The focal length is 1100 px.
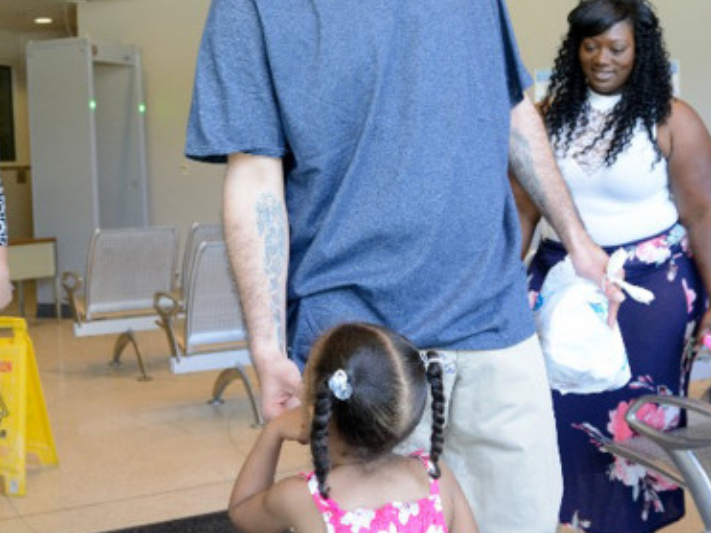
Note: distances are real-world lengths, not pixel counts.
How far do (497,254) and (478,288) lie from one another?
73 millimetres

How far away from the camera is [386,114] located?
1.67m

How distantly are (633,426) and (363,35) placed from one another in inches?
54.7

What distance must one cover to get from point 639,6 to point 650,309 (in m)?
0.83

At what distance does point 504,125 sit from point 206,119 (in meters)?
0.48

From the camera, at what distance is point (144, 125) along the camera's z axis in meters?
10.7

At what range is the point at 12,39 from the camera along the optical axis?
13.1m

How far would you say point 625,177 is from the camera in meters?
2.99

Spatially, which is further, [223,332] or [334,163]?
[223,332]

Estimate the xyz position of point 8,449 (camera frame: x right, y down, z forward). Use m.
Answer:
(-1.25, 0.66, 3.91)

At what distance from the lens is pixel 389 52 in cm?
167

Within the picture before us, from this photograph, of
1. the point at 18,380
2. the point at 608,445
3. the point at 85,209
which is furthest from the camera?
the point at 85,209

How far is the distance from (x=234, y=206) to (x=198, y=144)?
111mm

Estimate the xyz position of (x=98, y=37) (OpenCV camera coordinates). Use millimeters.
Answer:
(-2567, -2291, 10759)

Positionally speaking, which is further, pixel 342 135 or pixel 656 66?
pixel 656 66

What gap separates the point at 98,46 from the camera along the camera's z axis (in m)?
9.84

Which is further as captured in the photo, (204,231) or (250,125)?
(204,231)

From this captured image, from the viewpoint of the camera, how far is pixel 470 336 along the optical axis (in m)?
1.76

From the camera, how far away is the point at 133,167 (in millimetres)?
10542

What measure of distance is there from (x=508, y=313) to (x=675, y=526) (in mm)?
2030

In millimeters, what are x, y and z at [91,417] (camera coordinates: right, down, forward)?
(-1292, 735, 5331)

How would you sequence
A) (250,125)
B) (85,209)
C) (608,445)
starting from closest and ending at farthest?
(250,125)
(608,445)
(85,209)

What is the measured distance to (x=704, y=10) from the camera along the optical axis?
33.6ft
